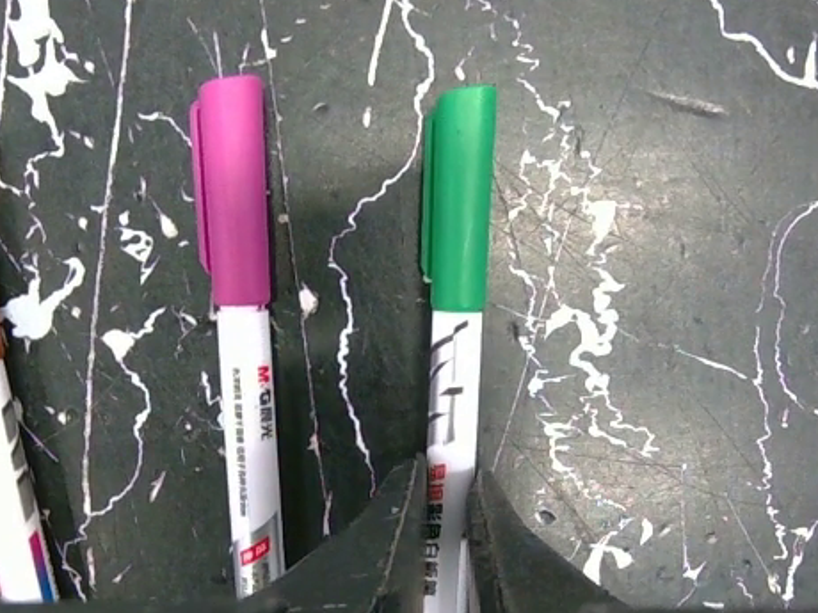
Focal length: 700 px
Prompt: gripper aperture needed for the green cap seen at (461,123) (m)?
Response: 0.013 m.

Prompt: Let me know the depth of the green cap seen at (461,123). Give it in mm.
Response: 135 mm.

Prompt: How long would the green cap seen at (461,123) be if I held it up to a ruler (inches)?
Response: 1.7 in.

